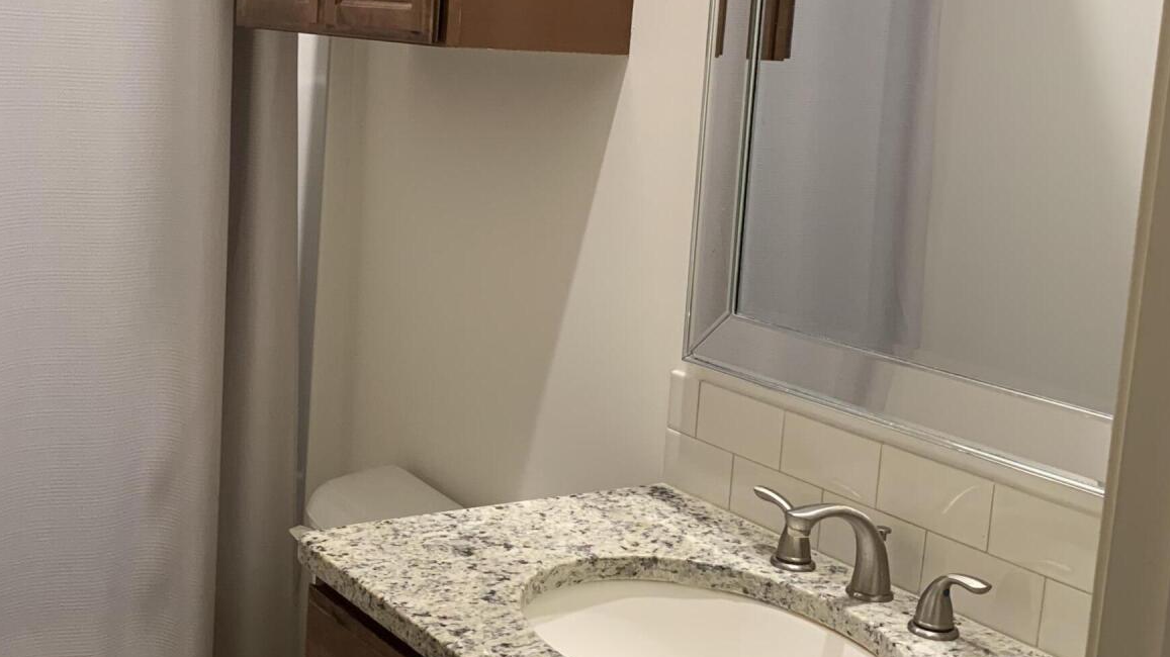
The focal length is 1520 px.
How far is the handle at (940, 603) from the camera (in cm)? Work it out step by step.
Edge pixels: (968, 575), (923, 637)
Real size ~ 7.8 cm
Apparent size = sqrt((968 - 923)**2 + (637 - 575)**2) = 77 px
Depth = focal length * real size / apparent size = 1520 * 7.8 / 77 = 154.0 cm
